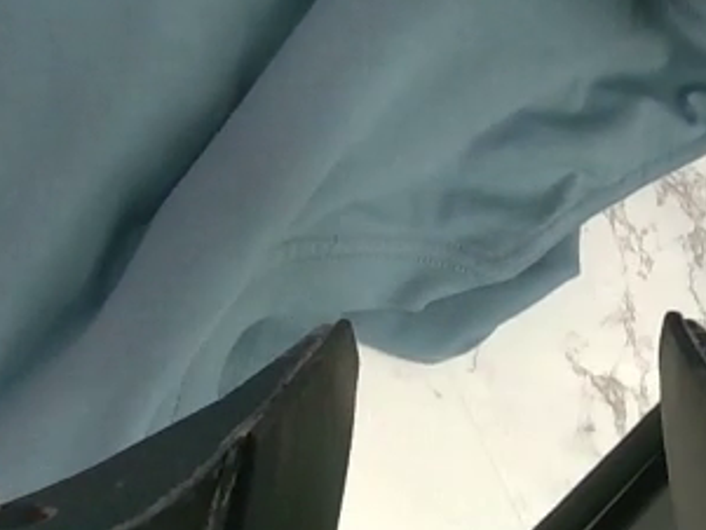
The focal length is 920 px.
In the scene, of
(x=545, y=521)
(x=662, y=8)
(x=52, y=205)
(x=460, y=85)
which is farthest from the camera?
(x=545, y=521)

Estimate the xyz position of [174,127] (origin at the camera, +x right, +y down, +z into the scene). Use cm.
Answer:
(-4.8, -3.8, 26.4)

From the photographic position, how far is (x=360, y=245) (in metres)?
0.323

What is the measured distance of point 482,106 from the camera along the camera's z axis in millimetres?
307

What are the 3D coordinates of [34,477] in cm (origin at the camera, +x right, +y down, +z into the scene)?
(-8.1, 5.4, 25.5)

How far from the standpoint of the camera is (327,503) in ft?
0.423

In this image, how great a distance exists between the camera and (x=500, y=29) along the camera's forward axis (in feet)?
0.964

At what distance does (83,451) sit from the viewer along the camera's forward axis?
0.839 ft

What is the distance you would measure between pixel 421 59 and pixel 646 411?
225 millimetres

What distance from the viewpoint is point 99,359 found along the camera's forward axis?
25.9cm

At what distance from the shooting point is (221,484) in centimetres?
8.8

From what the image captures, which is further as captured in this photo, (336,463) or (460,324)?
(460,324)

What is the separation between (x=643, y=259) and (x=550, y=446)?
0.332ft

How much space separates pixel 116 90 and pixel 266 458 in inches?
7.01

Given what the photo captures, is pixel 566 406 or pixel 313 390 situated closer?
pixel 313 390

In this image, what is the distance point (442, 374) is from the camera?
0.357 m

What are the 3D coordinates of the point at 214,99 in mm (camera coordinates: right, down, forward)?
(-39, -47, 271)

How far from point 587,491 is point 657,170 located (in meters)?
0.145

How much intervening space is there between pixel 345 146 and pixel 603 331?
0.617 ft

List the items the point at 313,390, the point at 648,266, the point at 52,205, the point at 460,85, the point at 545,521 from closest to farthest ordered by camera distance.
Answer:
1. the point at 313,390
2. the point at 52,205
3. the point at 460,85
4. the point at 545,521
5. the point at 648,266

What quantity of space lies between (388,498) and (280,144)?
14.7 cm

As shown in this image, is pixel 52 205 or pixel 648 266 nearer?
pixel 52 205

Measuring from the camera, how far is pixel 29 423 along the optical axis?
0.255 m
